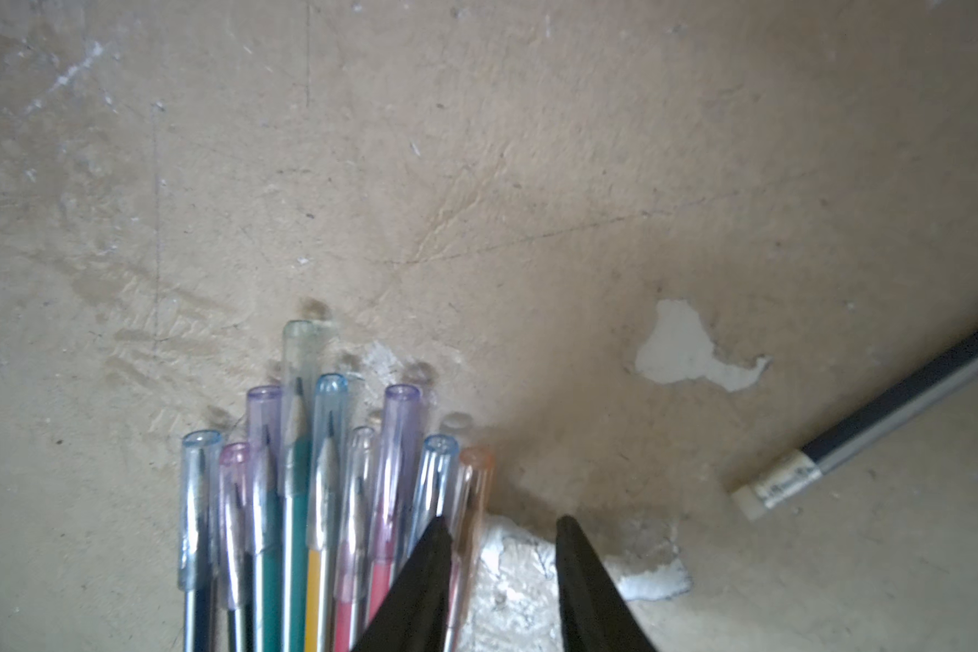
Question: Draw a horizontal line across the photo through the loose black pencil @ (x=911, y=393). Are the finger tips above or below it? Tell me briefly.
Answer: In the photo, the finger tips are below the loose black pencil @ (x=911, y=393).

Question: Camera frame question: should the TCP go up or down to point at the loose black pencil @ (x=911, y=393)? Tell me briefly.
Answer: Up in the wrist-cam view.

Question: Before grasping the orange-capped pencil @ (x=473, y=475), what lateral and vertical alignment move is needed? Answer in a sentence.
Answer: The move is 0.8 cm to the left and 0.6 cm up.

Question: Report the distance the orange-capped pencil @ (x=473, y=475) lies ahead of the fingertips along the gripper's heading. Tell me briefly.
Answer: Close to 1.4 cm.

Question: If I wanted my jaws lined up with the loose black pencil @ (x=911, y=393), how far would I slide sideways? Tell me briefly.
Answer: Roughly 9.5 cm to the right.

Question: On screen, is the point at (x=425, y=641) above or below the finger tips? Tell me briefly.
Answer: In the frame, the point at (x=425, y=641) is below the finger tips.

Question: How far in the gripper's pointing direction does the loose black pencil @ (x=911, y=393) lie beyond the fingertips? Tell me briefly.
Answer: 0.9 cm along the approach axis.

